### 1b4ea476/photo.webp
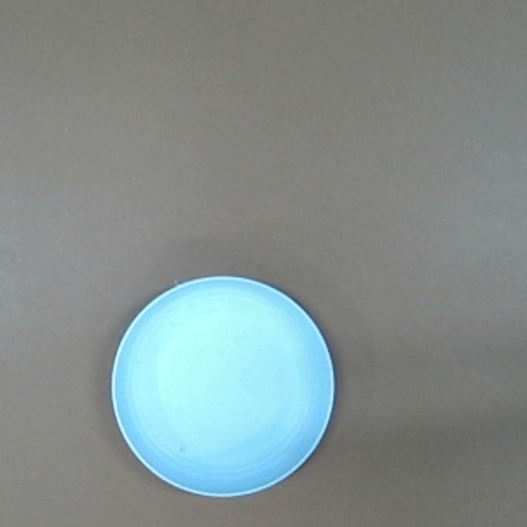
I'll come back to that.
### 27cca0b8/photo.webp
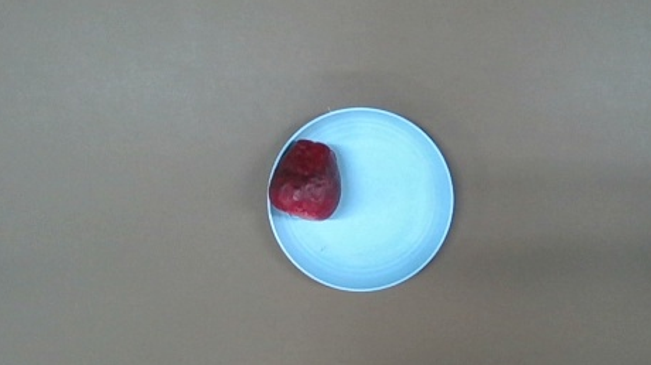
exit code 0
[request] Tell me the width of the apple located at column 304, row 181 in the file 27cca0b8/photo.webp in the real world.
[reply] Something like 6 cm.
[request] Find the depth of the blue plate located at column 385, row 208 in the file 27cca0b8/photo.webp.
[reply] That's 61 cm.
